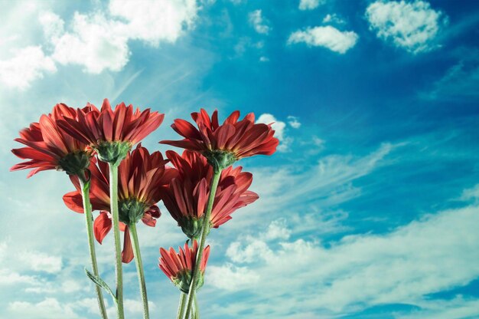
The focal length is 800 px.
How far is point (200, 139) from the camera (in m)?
0.408
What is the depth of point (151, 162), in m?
0.416
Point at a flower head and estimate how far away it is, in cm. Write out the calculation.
Pixel: (224, 138)
Opposite edges: (161, 141), (278, 141)
Size in pixels = 278 - 161 = 117 px
Actual size ≈ 5.9 cm
Distance = focal length * actual size / size in pixels = 800 * 5.9 / 117 = 40.3 cm
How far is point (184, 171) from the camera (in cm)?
42.5
